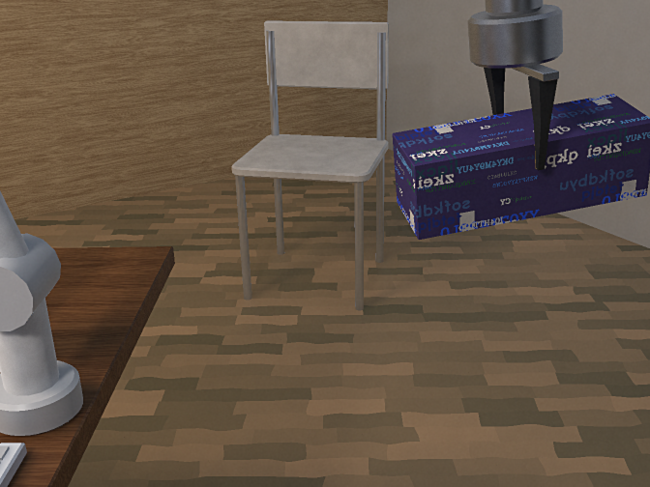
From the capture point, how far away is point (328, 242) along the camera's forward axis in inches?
115.93

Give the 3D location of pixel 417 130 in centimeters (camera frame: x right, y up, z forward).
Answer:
(7.7, 9.4, 62.6)

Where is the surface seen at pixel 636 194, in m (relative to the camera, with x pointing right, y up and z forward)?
(0.260, 0.041, 0.622)

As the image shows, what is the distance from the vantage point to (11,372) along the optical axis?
0.68 m

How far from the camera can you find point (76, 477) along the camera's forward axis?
170.6cm

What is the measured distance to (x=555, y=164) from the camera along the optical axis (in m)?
0.59

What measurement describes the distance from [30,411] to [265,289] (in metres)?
1.89

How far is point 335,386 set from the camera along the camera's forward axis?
202.1 centimetres

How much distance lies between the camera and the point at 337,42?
249.5 centimetres

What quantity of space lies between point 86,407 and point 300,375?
1364 mm

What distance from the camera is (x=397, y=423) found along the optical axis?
73.30 inches

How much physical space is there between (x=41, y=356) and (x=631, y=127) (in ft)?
1.79

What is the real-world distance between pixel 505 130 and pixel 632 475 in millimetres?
1336

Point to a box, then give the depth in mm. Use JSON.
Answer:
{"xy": [503, 170], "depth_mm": 587}

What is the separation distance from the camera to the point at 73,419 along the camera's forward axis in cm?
71.7
